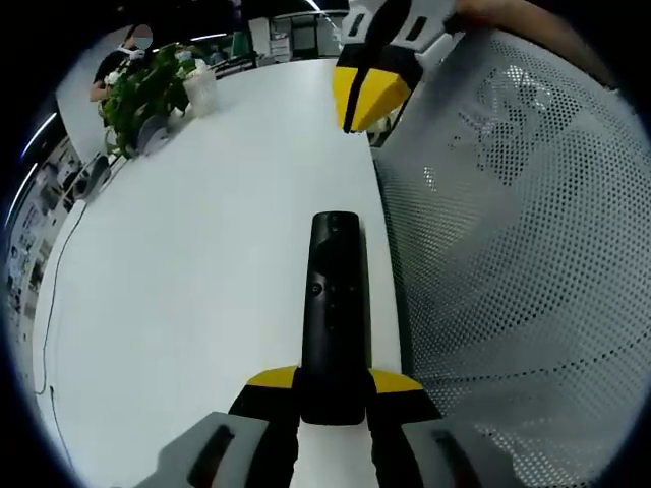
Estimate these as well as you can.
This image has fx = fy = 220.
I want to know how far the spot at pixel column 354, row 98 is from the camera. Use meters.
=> 0.11
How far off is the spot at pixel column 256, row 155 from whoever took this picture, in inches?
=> 10
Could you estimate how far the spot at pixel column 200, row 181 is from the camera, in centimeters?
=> 22
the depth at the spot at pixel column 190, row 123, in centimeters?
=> 37
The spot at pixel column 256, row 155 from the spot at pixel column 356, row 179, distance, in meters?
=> 0.14
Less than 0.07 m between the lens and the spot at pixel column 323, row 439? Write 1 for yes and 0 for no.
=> 0
